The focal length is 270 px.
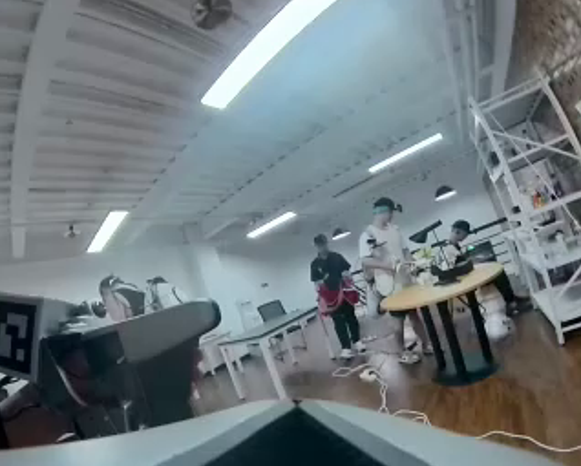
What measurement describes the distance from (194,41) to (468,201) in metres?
5.037

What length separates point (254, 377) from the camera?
3.345 metres

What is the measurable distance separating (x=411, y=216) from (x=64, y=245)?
584.0 cm

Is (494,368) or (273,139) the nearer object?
(494,368)

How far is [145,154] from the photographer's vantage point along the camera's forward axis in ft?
9.162

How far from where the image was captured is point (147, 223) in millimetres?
4047

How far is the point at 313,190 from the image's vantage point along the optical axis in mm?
5084

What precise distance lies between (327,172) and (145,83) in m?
3.361

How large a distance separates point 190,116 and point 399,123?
3072 mm

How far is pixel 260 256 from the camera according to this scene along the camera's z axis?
533.4cm

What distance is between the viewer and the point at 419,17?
2094 millimetres

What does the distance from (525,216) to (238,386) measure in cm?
324.1

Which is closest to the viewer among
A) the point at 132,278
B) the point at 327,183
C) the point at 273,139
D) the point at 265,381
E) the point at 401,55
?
the point at 401,55

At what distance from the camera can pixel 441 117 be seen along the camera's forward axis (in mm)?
4261

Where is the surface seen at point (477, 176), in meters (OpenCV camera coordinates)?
(3.587, -1.153, 4.691)

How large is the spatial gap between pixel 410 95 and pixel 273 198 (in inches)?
106.97

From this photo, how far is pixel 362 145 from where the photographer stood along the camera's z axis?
4.208m

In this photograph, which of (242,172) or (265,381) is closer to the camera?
(265,381)

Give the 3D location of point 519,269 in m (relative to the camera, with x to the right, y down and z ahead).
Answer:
(3.087, 0.433, 3.044)

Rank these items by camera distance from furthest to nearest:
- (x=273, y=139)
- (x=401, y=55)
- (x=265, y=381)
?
(x=273, y=139), (x=265, y=381), (x=401, y=55)

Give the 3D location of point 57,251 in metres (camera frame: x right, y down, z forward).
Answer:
(-3.439, 0.200, 3.386)

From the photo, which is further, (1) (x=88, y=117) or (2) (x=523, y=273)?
(2) (x=523, y=273)

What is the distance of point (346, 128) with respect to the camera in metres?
3.618
